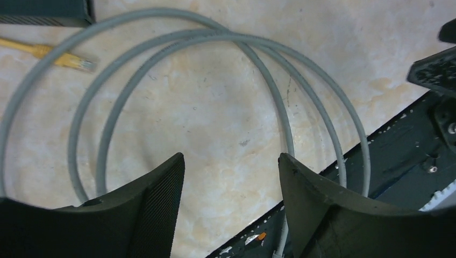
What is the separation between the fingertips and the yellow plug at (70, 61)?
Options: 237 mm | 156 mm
156 mm
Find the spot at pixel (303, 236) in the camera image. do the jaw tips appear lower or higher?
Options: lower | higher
higher
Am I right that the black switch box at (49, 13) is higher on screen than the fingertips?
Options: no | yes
yes
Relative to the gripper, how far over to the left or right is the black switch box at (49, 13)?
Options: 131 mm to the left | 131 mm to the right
131 mm to the left
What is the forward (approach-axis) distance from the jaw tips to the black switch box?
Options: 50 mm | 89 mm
89 mm
